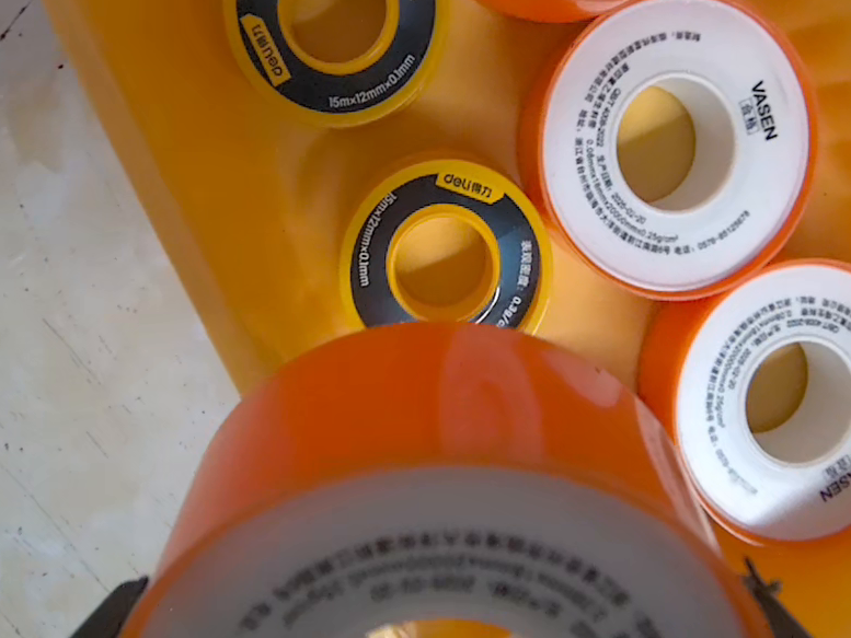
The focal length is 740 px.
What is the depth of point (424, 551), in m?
0.07
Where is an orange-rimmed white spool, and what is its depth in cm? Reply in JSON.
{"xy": [437, 474], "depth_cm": 6.5}
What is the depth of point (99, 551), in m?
0.20
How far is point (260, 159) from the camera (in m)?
0.19
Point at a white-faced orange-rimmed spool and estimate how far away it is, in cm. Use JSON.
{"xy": [795, 478], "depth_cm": 18.8}
